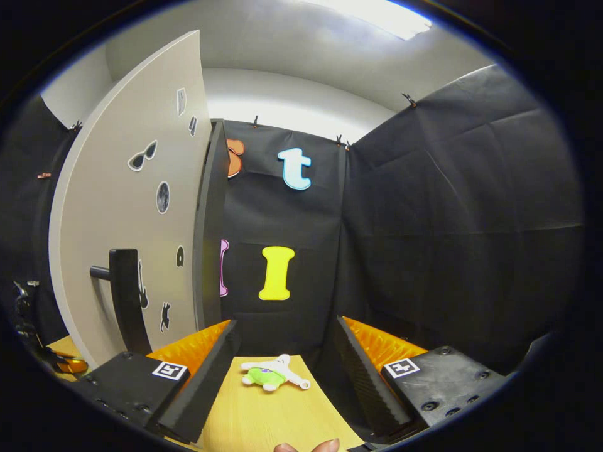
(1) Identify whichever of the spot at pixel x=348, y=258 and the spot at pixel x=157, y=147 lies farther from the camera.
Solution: spot at pixel x=348, y=258
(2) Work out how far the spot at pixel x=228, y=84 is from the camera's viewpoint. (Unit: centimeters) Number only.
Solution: 104.1
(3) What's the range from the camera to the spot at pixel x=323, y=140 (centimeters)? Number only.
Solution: 121.5
